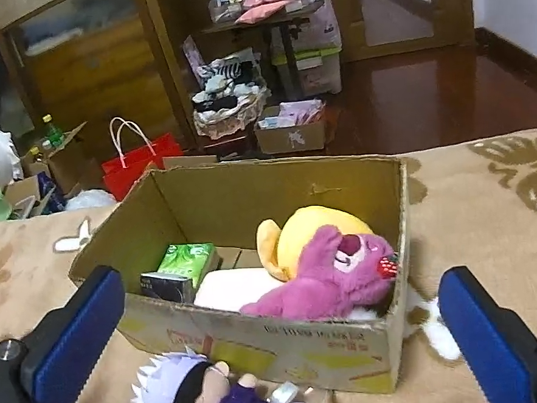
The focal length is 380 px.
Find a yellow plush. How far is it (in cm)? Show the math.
Position in the image: (278, 247)
Edge pixels: (260, 259), (345, 211)
Apparent size = √((345 - 260)² + (259 - 211)²) = 98 px
Real size ≈ 7.7 cm
Depth = focal length · real size / apparent size = 380 · 7.7 / 98 = 29.9 cm
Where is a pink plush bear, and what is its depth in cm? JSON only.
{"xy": [342, 272], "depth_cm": 23.7}
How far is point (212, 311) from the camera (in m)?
0.20
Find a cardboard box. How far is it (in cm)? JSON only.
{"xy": [217, 203], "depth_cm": 35.6}
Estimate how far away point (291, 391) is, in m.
0.23
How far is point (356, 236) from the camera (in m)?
0.25
